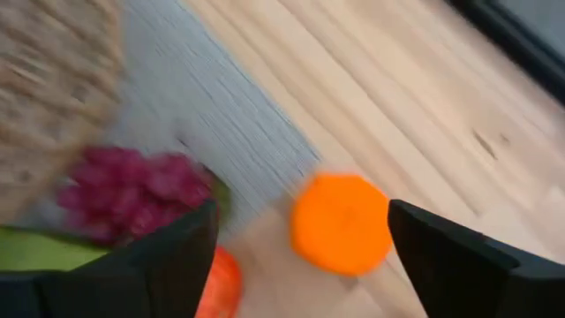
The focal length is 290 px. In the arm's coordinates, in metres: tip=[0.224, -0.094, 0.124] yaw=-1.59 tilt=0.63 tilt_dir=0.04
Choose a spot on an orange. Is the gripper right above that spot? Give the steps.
Orange: at (341, 223)
Where the gripper would land: (301, 222)
Gap right in the image ≈ 0.026 m
Gap up in the image ≈ -0.001 m
Image right, in the arm's axes = (cos(yaw), sin(yaw)) = (cos(-1.59), sin(-1.59)) = (-0.019, -1.000)
Image up, in the arm's axes = (-sin(yaw), cos(yaw)) = (1.000, -0.019)
Move = gap right × image right + gap up × image up = 0.026 × (-0.019, -1.000) + (-0.001) × (1.000, -0.019) = (-0.001, -0.026) m
Target = tip + move = (0.224, -0.094) + (-0.001, -0.026) = (0.223, -0.120) m
Length of the move = √((-0.001)² + (-0.026)²) = 0.026 m
Lined up (within 0.02 m)? 0.026 ≥ 0.02, so no
